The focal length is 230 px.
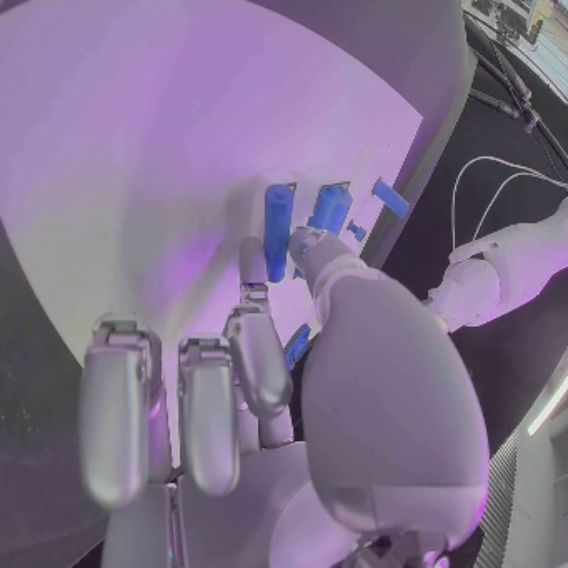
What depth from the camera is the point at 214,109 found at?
0.079 metres

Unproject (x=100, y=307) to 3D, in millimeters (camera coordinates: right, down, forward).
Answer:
(-83, 6, 82)

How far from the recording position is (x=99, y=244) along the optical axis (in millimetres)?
70

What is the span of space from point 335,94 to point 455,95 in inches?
17.46

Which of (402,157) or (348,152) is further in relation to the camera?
(402,157)

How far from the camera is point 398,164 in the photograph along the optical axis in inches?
10.68

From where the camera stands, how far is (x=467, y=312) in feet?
0.991

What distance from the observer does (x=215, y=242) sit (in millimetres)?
121

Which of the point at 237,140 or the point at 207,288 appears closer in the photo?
the point at 237,140

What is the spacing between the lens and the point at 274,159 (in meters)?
0.118

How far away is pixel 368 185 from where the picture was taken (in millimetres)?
230

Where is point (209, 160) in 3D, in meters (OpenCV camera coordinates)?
(-0.033, -0.044, 0.091)

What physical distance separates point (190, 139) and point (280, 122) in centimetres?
4.9

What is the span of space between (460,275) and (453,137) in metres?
0.437

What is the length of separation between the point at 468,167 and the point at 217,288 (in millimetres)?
748

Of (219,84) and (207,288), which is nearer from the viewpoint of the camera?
(219,84)

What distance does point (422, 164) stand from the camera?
0.407 metres

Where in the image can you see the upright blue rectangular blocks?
(282, 220)
